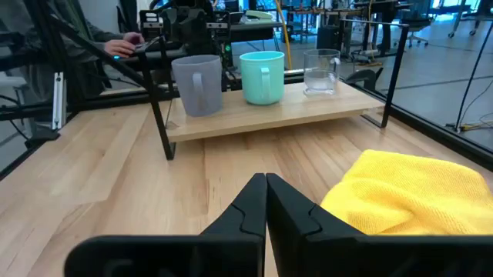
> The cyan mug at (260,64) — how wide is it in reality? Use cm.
Measured across, the cyan mug at (260,64) comes to 8.0 cm.
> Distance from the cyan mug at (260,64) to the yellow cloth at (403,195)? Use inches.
The distance separating the yellow cloth at (403,195) and the cyan mug at (260,64) is roughly 11.7 in.
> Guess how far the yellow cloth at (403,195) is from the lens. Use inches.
The depth of the yellow cloth at (403,195) is 9.8 in.
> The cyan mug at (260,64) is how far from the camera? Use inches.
Looking through the camera, the cyan mug at (260,64) is about 17.2 in away.
